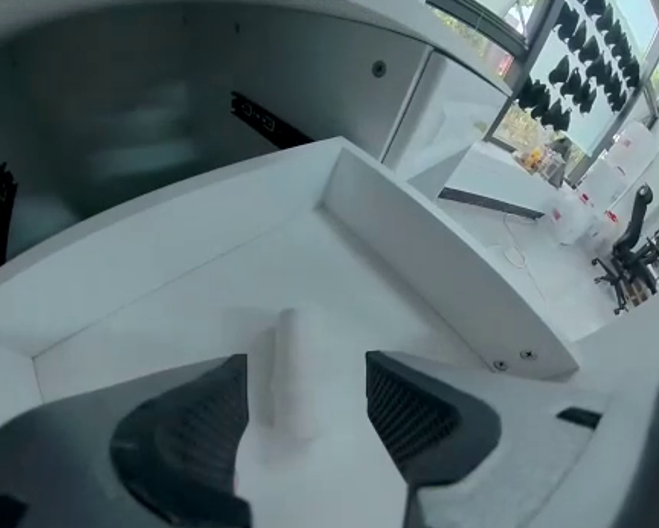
Tell me how far it is between pixel (182,103) and the drawer floor at (171,299). Reply in plain English. Pixel (182,103) and the drawer floor at (171,299) sit about 572 millimetres from each other.
Pixel (272,211) or pixel (487,179), which one's closer? Reply in plain English. Out of pixel (487,179) and pixel (272,211), closest to the camera is pixel (272,211).
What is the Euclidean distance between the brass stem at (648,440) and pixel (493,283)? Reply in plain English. I can't spot any brass stem.
Depth estimate for pixel (189,209), please. Reply in plain English. Along the camera's viewing axis, pixel (189,209) is 133 millimetres out.
